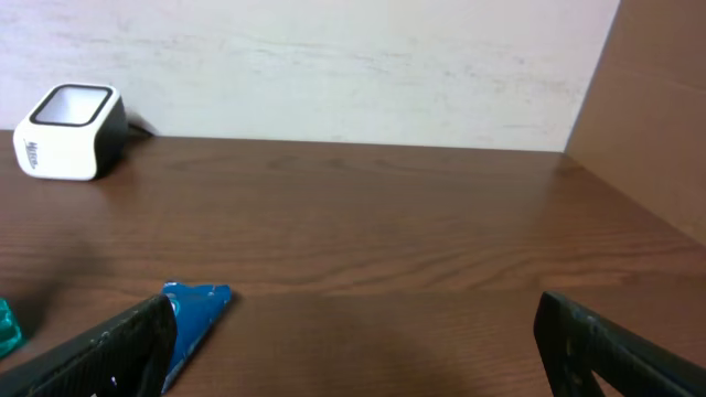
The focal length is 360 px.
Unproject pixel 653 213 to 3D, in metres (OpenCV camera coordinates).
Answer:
(0.443, 0.024, 0.516)

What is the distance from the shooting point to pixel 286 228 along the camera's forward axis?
0.398m

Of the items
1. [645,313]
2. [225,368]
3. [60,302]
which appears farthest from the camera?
[645,313]

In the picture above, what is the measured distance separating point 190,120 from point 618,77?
2.288 ft

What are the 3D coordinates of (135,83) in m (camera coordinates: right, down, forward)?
(-0.317, -0.168, 0.524)

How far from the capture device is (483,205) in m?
0.488

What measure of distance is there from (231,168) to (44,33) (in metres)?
0.303

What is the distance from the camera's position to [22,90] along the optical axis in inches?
19.93

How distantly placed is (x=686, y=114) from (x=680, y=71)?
6.1 cm

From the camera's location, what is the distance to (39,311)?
27.4cm

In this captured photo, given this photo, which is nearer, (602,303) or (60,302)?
(60,302)

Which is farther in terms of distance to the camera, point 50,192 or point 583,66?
point 583,66

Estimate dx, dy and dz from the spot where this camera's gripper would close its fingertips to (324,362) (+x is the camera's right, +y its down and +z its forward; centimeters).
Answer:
(-1.8, 8.6, 16.6)

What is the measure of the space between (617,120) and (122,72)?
2.544ft

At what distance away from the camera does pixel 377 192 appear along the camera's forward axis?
0.488 m

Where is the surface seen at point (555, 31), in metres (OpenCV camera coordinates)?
(0.337, -0.271, 0.581)

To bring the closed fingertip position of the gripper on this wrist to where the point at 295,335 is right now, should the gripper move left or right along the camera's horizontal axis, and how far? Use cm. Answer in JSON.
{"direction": "left", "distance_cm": 4.2}

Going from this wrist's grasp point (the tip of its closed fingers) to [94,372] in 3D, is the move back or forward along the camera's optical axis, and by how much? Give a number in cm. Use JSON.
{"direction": "back", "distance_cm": 3.0}

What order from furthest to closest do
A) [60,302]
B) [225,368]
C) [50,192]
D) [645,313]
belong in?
[50,192] > [645,313] > [60,302] > [225,368]

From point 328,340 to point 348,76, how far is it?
41.9 cm

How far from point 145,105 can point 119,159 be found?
10.1 centimetres

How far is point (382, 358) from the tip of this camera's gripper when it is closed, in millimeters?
195

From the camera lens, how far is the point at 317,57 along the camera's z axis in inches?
21.49

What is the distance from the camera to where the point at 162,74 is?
1.718 feet

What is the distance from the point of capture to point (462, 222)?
44.6 centimetres

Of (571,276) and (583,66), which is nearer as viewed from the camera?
(571,276)

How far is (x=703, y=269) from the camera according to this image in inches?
16.20
